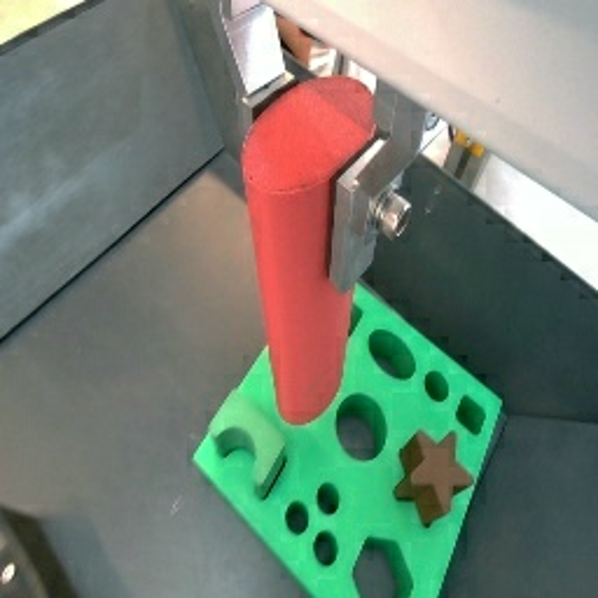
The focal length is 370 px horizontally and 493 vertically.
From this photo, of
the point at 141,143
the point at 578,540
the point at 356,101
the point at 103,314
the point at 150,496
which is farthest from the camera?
the point at 141,143

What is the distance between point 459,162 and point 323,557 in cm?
35.6

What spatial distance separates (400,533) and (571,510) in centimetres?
15.6

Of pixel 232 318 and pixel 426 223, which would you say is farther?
pixel 232 318

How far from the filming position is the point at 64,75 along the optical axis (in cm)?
46.3

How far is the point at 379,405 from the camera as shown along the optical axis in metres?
0.378

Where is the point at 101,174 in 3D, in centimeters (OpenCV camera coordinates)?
(-25.8, -12.7, 48.9)

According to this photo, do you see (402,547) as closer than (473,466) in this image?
Yes

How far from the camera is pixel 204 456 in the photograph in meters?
0.349

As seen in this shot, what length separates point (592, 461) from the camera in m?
0.344

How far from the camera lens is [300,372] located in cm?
19.1

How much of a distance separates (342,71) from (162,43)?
0.868 feet

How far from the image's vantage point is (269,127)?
0.132 m

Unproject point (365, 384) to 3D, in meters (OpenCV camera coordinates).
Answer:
(0.078, 0.068, 0.386)

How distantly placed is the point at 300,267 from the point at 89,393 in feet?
1.239

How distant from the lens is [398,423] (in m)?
0.371

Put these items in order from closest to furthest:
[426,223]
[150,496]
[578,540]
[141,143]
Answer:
[578,540] < [150,496] < [426,223] < [141,143]

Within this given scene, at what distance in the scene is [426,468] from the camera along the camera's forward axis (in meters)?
0.304

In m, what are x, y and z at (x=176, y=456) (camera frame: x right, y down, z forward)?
(-0.126, 0.129, 0.396)

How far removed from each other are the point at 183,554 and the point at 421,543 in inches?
9.00

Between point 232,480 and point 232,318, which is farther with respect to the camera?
point 232,318

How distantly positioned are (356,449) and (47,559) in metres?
0.312

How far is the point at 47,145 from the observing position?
456mm
